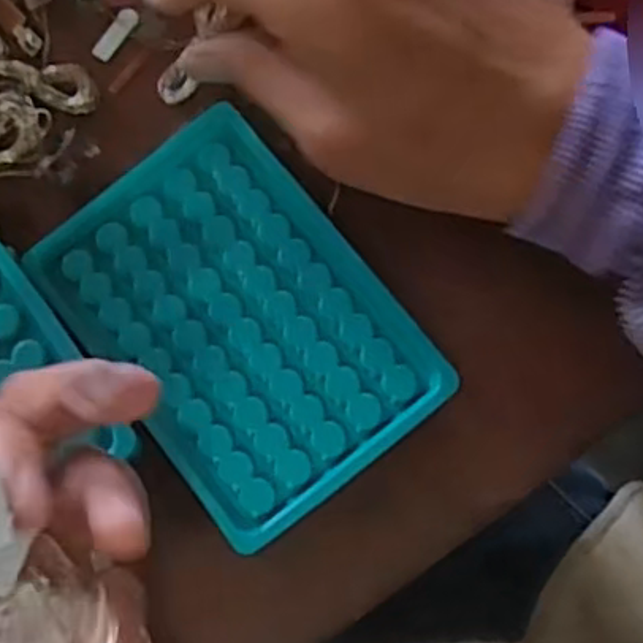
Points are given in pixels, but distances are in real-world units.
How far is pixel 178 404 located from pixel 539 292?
13.3 cm

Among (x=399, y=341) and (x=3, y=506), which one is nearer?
(x=3, y=506)

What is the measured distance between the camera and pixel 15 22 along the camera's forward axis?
1.184 ft

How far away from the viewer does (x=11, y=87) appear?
1.155 ft

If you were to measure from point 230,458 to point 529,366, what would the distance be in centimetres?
10.8

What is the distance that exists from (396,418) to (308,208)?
81mm

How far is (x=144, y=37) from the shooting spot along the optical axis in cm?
36.5

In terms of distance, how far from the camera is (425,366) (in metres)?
0.328

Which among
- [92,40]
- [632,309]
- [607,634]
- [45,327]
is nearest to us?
[632,309]

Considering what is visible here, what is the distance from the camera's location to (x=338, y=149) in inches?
10.54

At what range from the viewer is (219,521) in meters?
0.316

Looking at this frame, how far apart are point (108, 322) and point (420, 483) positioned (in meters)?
0.123

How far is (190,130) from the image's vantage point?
341 mm

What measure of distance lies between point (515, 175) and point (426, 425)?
106 millimetres

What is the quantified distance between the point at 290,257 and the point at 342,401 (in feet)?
0.179

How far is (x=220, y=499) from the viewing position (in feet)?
1.048

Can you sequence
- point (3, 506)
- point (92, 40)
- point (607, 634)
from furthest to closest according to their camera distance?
point (607, 634), point (92, 40), point (3, 506)

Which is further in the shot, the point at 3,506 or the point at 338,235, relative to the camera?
the point at 338,235

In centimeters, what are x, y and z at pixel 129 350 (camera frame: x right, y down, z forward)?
(-6.8, 1.0, 32.9)

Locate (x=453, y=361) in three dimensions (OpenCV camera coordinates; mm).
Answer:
(46, 14, 333)

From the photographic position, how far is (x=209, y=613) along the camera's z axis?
1.018 ft

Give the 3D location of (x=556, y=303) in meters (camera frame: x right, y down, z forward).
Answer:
(0.082, -0.006, 0.337)

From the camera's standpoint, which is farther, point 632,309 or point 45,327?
point 45,327
